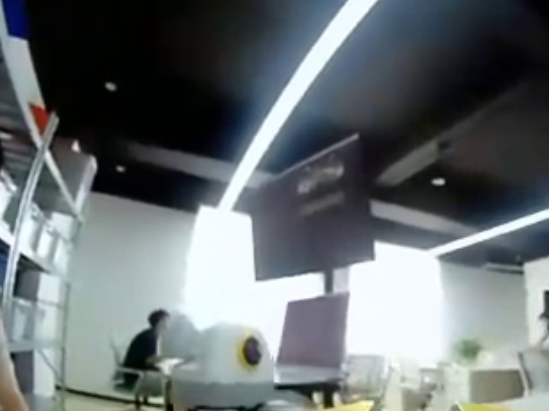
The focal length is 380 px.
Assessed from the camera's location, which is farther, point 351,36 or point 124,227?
point 124,227

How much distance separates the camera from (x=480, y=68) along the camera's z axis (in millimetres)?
2388

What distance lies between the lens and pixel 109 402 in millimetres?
4061

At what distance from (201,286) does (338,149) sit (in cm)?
448.6

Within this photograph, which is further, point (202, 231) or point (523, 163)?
point (202, 231)

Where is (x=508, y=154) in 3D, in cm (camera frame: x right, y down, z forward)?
(226.9, -55.5, 320.7)

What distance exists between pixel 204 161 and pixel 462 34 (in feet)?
9.943

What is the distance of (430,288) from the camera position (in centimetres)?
555.5

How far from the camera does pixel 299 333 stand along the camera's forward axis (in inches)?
48.26

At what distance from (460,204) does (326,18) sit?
10.328 feet

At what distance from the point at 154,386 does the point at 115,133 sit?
2676 millimetres

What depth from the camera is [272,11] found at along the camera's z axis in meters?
2.398

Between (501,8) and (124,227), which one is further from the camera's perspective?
(124,227)

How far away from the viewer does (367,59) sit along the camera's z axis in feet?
8.684

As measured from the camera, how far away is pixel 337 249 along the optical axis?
1093 mm

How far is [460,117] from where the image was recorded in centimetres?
291.7

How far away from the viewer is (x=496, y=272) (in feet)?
18.318

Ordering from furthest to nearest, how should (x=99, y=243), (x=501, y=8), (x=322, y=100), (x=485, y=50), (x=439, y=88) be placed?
1. (x=99, y=243)
2. (x=322, y=100)
3. (x=439, y=88)
4. (x=485, y=50)
5. (x=501, y=8)

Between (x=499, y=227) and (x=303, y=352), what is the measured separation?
422.0 centimetres

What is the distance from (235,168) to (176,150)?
0.731m

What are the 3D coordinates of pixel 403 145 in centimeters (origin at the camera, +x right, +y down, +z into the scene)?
(123.0, -59.9, 351.2)

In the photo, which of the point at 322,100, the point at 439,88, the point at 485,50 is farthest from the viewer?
the point at 322,100

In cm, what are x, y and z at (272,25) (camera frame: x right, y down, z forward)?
(-9.6, -126.9, 251.9)
